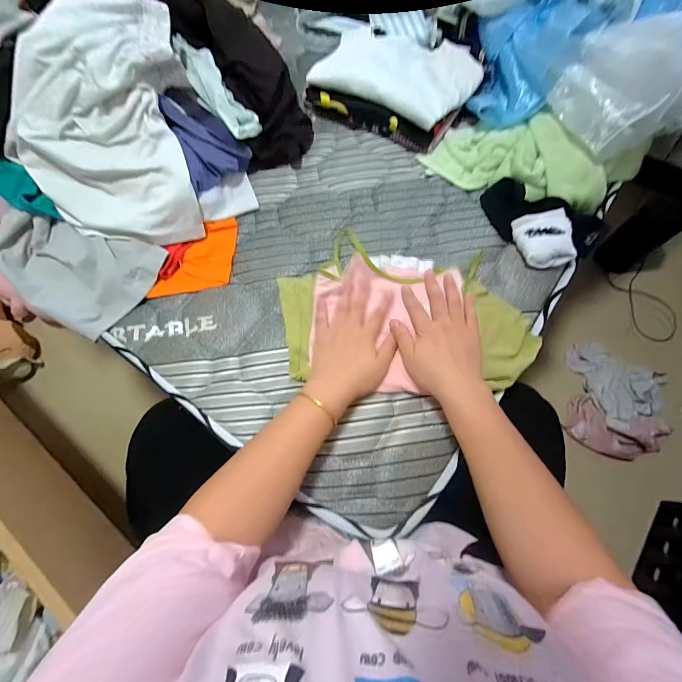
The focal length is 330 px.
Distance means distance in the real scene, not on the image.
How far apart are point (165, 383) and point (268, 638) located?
37.8 cm

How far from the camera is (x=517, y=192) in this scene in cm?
55.1

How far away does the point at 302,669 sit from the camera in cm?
18.4

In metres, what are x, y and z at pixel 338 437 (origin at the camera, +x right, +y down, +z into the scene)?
(-0.003, 0.132, 0.452)

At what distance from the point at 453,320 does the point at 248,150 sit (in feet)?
1.580

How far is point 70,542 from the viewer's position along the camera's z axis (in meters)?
0.495

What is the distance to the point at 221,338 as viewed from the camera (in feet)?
1.663

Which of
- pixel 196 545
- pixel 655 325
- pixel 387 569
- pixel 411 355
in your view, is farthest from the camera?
pixel 655 325

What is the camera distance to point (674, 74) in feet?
1.495

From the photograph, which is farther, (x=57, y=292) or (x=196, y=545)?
(x=57, y=292)

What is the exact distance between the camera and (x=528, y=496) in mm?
344

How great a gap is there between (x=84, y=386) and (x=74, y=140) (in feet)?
2.767

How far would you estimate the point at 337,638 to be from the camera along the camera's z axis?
207 millimetres

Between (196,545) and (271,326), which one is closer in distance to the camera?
(196,545)

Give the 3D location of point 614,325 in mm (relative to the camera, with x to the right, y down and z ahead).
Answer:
(897, -49, 1084)

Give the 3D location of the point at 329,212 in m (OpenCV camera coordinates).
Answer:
(-0.020, -0.226, 0.584)

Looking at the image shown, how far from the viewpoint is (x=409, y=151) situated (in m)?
0.639

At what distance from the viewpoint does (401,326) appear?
467mm

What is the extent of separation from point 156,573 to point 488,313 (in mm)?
487

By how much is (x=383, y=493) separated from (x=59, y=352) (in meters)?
1.209

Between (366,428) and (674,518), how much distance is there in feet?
3.056

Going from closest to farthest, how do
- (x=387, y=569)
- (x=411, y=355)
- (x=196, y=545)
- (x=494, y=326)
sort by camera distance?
(x=196, y=545) < (x=387, y=569) < (x=411, y=355) < (x=494, y=326)
